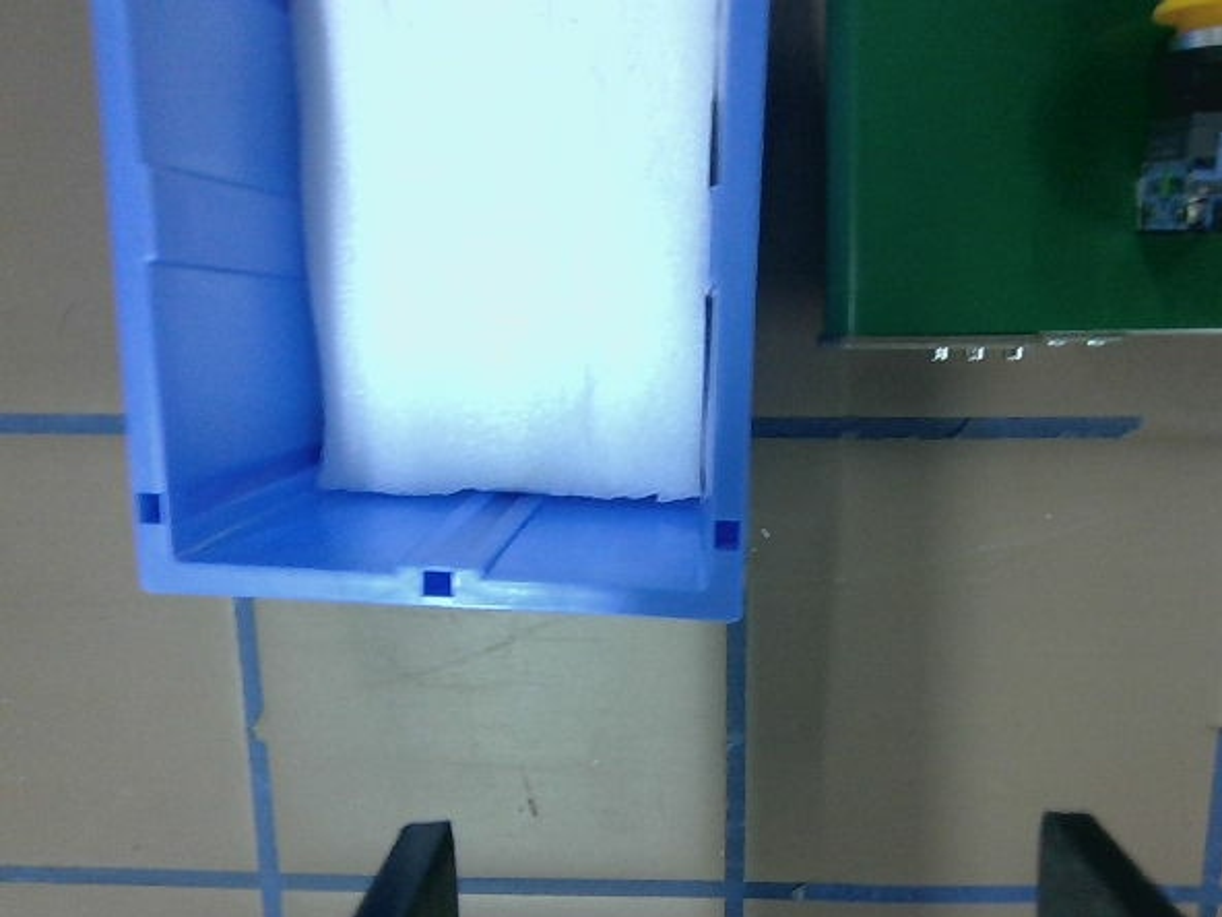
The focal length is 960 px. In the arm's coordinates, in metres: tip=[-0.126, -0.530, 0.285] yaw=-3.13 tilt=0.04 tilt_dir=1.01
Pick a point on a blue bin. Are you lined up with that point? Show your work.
Blue bin: pixel (199, 102)
Going straight down, the gripper lands at: (717, 603)
Error right in the image ≈ -0.173 m
Error up in the image ≈ 0.169 m
Image right, in the arm's axes = (cos(yaw), sin(yaw)) = (cos(-3.13), sin(-3.13)) = (-1.000, -0.012)
Image up, in the arm's axes = (-sin(yaw), cos(yaw)) = (0.012, -1.000)
Move = error right × image right + error up × image up = -0.173 × (-1.000, -0.012) + 0.169 × (0.012, -1.000) = (0.175, -0.167) m
New position = tip + move = (-0.126, -0.530) + (0.175, -0.167) = (0.049, -0.697) m
Distance to move = √(0.175² + (-0.167)²) = 0.242 m
Lined up (within 0.02 m)? 0.242 ≥ 0.02, so no
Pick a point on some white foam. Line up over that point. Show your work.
White foam: pixel (506, 197)
Going straight down, the gripper lands at: (717, 603)
Error right in the image ≈ -0.082 m
Error up in the image ≈ 0.147 m
Image right, in the arm's axes = (cos(yaw), sin(yaw)) = (cos(-3.13), sin(-3.13)) = (-1.000, -0.012)
Image up, in the arm's axes = (-sin(yaw), cos(yaw)) = (0.012, -1.000)
Move = error right × image right + error up × image up = -0.082 × (-1.000, -0.012) + 0.147 × (0.012, -1.000) = (0.084, -0.146) m
New position = tip + move = (-0.126, -0.530) + (0.084, -0.146) = (-0.042, -0.676) m
Distance to move = √(0.084² + (-0.146)²) = 0.168 m
Lined up already (within 0.02 m)? 0.168 ≥ 0.02, so no
